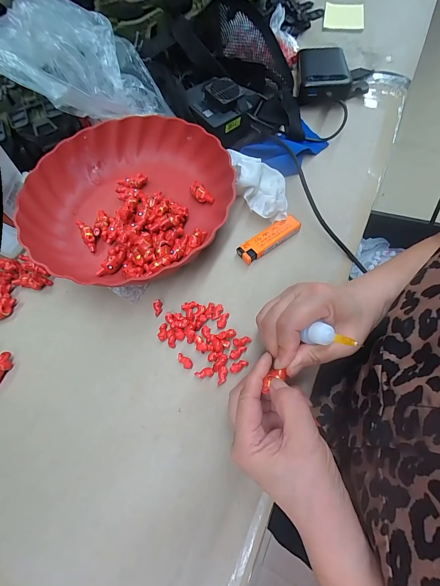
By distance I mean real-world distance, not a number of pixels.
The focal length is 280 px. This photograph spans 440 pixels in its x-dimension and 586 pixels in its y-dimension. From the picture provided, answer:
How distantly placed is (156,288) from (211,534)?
229 millimetres

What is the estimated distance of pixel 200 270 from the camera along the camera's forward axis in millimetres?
318

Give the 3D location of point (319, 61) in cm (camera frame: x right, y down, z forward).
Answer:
(18.2, -42.4, 50.6)

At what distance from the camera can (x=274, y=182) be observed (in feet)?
1.15

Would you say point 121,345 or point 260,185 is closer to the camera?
point 121,345

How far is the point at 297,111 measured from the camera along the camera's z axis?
422 millimetres

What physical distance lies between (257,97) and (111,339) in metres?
0.39

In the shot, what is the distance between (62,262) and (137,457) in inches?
8.82

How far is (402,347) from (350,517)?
122mm

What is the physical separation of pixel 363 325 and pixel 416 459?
0.317ft

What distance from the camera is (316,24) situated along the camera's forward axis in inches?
23.08

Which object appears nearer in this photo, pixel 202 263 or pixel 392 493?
pixel 392 493

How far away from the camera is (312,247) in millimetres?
332

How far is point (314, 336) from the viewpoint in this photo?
0.22 meters

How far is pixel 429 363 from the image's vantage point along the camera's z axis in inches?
7.17

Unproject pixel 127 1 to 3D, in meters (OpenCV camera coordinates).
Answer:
(-0.168, -0.529, 0.502)

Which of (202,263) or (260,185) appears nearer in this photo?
(202,263)

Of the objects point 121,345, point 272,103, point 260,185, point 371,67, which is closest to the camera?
point 121,345

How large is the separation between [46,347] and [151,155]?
28.3cm

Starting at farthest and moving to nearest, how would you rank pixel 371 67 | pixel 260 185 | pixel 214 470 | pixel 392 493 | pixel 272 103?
pixel 371 67 → pixel 272 103 → pixel 260 185 → pixel 214 470 → pixel 392 493

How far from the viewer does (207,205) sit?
355 mm

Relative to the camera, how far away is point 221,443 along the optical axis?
245mm

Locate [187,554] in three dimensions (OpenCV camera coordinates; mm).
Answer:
(-25, 206, 218)
